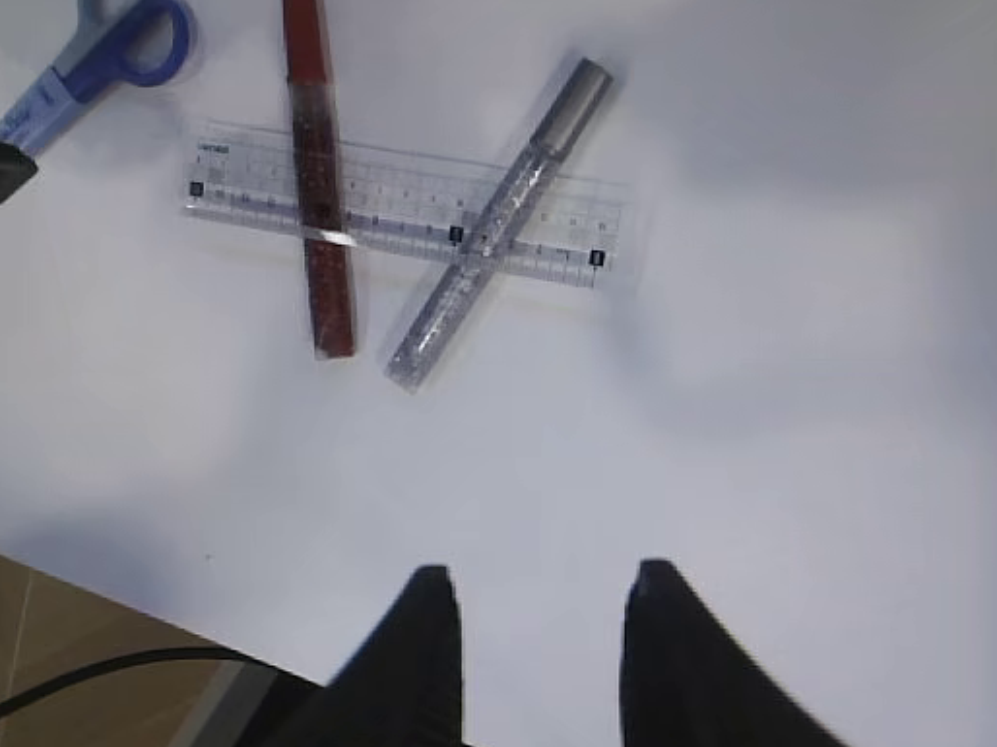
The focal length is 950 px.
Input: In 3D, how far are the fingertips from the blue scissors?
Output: About 0.322 m
